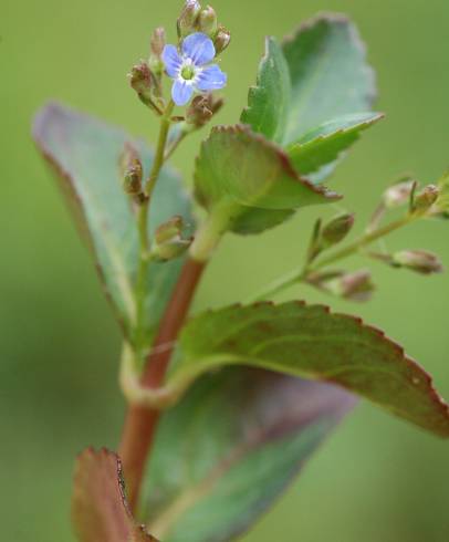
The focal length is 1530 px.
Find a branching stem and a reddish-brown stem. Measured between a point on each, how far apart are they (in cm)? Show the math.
Branching stem: pixel (144, 222), depth ~ 14.4 cm
Reddish-brown stem: pixel (155, 378), depth ~ 15.6 cm
Offset across the image ~ 1.6 cm
Depth offset = 15.6 - 14.4 = 1.2 cm
Distance = sqrt(offset across the image**2 + depth offset**2) = sqrt(1.6**2 + 1.2**2) = 2.0 cm
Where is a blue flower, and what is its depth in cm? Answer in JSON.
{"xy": [192, 68], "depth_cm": 13.5}
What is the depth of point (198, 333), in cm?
15.2
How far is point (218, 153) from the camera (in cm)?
13.6
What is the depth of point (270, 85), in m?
0.136
